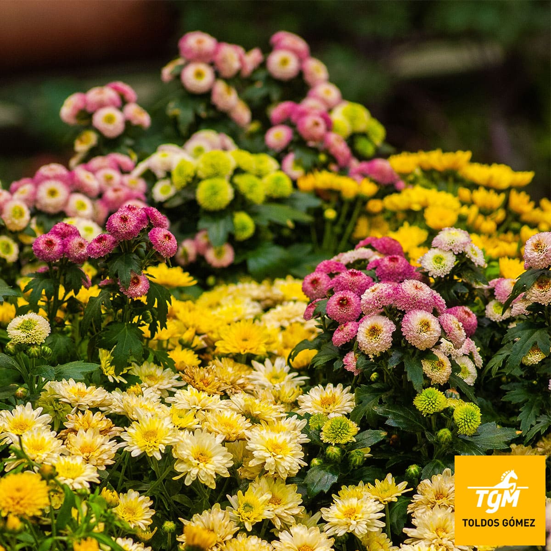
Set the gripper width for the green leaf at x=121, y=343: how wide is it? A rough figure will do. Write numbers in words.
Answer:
Four centimetres
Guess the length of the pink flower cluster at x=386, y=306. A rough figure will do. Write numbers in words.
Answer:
Seventeen centimetres
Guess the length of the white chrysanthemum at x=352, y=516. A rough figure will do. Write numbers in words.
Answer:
Five centimetres
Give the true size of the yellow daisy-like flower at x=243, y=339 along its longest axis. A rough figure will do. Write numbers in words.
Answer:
Five centimetres
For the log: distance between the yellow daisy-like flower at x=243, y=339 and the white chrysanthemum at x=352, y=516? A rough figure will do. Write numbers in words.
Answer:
Twenty-eight centimetres
